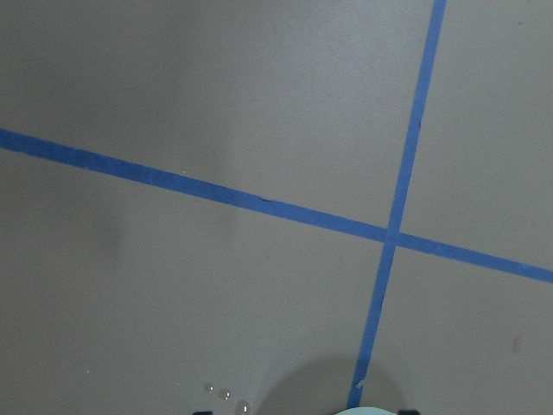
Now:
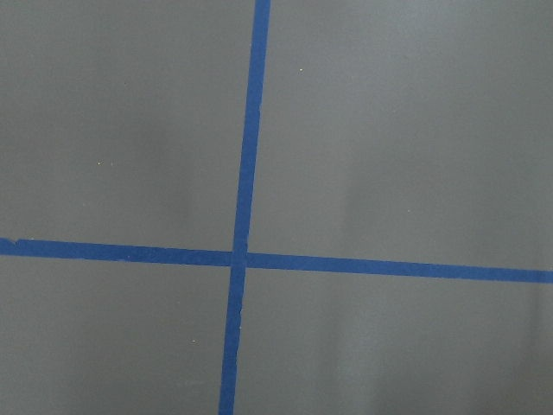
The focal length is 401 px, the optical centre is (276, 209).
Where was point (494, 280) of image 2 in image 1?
[91, 170]
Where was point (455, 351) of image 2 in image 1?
[13, 257]
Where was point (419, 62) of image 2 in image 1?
out of view
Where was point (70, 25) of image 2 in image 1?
out of view
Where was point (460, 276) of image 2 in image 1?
[32, 152]
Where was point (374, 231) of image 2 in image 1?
out of view
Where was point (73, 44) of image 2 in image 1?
out of view
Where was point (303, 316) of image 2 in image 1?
out of view
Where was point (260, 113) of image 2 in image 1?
out of view
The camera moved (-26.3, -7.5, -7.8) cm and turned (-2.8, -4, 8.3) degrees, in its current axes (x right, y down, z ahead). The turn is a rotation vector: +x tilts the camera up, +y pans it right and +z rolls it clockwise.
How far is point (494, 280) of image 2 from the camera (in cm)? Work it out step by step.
In image 1: (91, 170)
Lens distortion: small
Corrected for the turn = (91, 170) rotated by (2.8, 4, -8.3) degrees = (118, 176)
Parallax in x = 118 - 494 = -376 px
Pixels from centre = 118 - 276 = -158 px
Depth = (focal length * move right - pixels from centre * move ahead) / parallax = (401 * (-26.3) - (-158) * (-7.8)) / (-376) = (-10546.3 - 1232.4) / (-376) = -11778.7 / (-376) = 31.3 cm
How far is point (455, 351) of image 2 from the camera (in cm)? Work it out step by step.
In image 1: (13, 257)
Lens distortion: small
Corrected for the turn = (13, 257) rotated by (2.8, 4, -8.3) degrees = (61, 269)
Parallax in x = 61 - 455 = -394 px
Pixels from centre = 61 - 276 = -215 px
Depth = (focal length * move right - pixels from centre * move ahead) / parallax = (401 * (-26.3) - (-215) * (-7.8)) / (-394) = (-10546.3 - 1677) / (-394) = -12223.3 / (-394) = 31.0 cm
